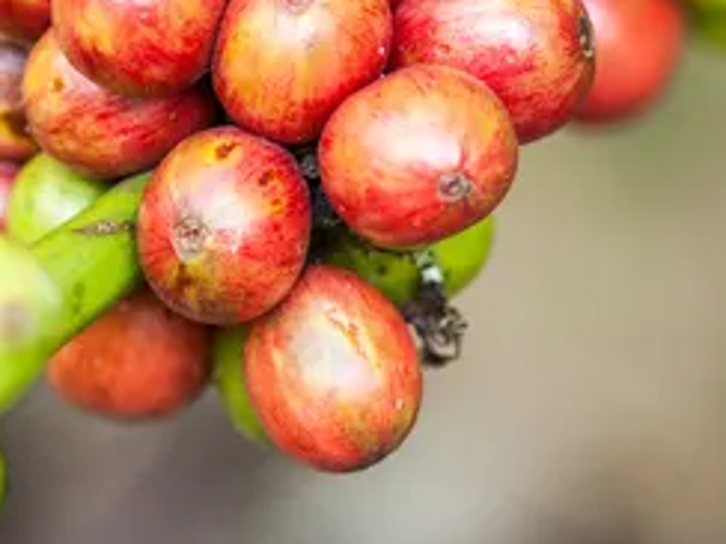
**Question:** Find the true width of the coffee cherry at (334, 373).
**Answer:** 0.011 metres

